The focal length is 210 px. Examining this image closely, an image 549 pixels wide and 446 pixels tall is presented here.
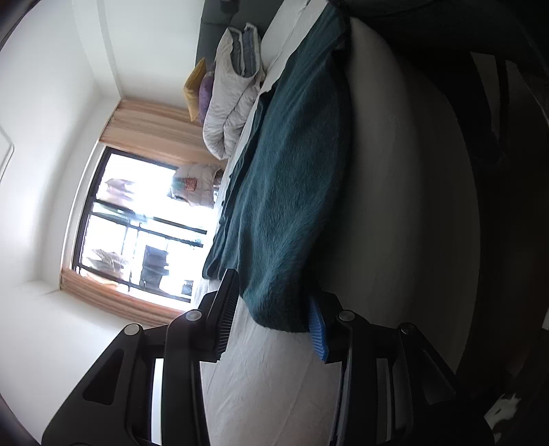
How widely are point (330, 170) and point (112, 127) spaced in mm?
3453

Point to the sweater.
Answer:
(288, 178)

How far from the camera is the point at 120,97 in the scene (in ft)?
7.660

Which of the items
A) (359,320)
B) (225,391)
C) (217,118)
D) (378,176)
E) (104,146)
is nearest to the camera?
(359,320)

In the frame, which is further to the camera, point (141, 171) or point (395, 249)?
point (141, 171)

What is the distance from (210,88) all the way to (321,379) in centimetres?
169.9

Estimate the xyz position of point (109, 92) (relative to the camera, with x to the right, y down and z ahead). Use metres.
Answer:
(-2.458, -2.010, 2.142)

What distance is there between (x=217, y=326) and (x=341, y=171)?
115mm

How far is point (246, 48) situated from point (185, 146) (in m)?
1.817

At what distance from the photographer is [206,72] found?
56.23 inches

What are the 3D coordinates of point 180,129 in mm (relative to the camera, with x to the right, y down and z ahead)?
(-1252, -1335, 2681)

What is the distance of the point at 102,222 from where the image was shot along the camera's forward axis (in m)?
2.436

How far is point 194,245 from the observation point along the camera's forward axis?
9.291ft

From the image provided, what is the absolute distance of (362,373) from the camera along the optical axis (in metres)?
0.049

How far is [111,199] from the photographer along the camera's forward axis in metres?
2.520

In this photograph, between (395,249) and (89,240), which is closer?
(395,249)

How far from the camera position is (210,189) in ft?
8.310

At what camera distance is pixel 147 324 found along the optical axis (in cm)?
205.4
